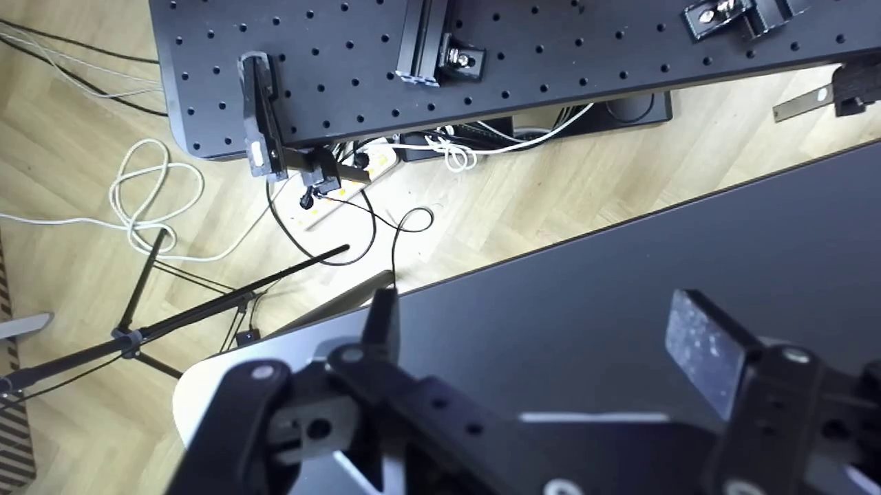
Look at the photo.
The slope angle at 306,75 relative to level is 1 deg.
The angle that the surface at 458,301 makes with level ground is 0 deg.
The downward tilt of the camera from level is 80 deg.
